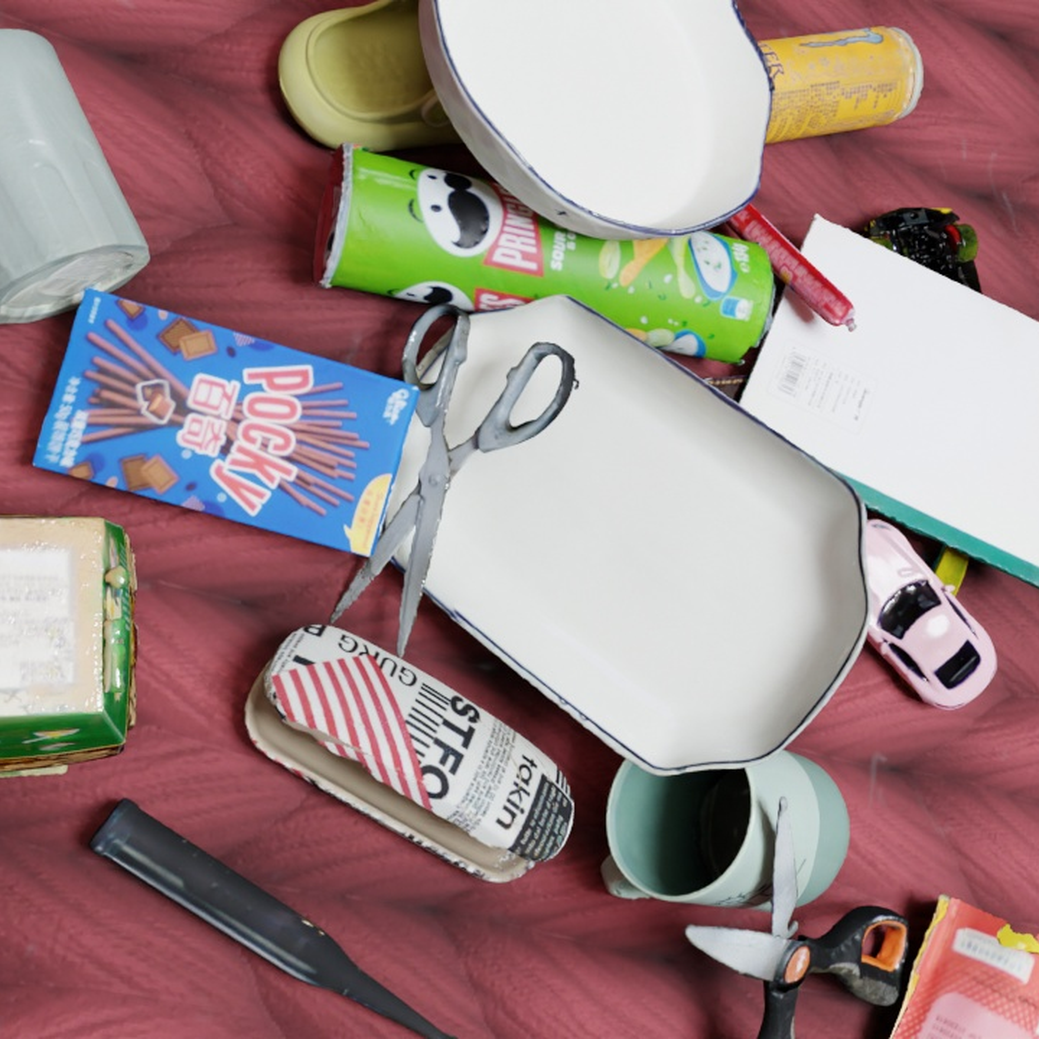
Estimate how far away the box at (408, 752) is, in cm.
63.4
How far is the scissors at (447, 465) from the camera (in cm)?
64.3
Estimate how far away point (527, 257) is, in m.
0.656
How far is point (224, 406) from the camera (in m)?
0.604
